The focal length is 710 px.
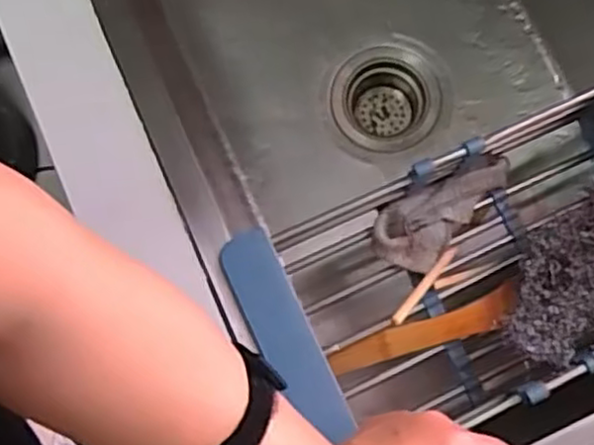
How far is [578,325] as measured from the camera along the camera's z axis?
511 millimetres

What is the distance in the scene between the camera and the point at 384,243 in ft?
1.849

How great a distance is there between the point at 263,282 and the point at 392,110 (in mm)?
333

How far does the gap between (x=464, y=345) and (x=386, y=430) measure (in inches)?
7.07

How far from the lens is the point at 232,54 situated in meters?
0.701

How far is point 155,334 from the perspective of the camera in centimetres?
28.2

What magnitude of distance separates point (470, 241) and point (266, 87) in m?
0.252

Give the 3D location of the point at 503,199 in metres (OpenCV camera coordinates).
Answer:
(0.173, -0.020, 0.586)

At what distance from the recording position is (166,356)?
0.285 m

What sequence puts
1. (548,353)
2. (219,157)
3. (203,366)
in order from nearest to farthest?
1. (203,366)
2. (548,353)
3. (219,157)

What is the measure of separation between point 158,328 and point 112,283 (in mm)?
28

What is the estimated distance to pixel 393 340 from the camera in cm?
55.8

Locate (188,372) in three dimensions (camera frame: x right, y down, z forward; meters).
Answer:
(-0.043, 0.060, 0.293)

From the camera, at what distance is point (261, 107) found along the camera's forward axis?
69.0 cm

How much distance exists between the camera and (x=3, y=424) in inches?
14.76

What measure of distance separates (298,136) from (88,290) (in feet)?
1.485

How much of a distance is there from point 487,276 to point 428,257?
55 millimetres

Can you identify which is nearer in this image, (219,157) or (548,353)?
(548,353)

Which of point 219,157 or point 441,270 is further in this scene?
point 219,157

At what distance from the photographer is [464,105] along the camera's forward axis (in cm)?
69.4

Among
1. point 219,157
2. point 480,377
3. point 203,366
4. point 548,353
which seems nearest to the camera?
point 203,366

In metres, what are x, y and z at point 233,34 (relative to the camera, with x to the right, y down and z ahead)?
(-0.061, -0.185, 0.703)
